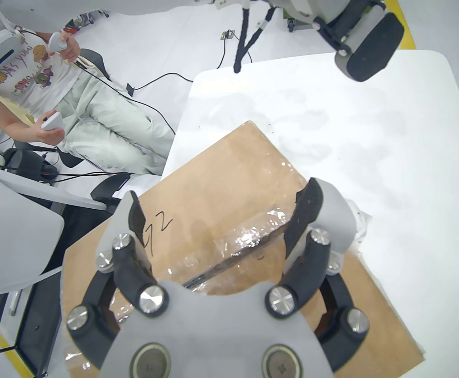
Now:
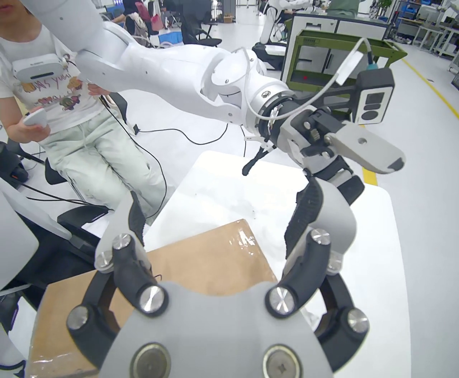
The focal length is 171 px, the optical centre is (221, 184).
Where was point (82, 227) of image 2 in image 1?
[113, 196]
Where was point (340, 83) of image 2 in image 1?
out of view
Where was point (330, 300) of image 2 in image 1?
on the gripper
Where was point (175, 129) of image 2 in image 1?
[170, 73]
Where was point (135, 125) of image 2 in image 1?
[127, 84]
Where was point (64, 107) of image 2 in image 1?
[42, 85]
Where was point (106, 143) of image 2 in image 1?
[98, 108]
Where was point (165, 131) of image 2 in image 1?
[160, 79]
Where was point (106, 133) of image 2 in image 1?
[93, 97]
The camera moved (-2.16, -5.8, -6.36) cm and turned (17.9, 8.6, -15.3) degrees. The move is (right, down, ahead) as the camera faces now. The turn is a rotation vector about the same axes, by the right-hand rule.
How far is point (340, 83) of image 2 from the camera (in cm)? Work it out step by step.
In image 1: out of view, so can't triangulate
Depth by eye ~ 13.8 cm
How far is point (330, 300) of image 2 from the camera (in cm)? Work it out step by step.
In image 1: it moves with the camera, so can't triangulate
Depth by eye ~ 6.8 cm
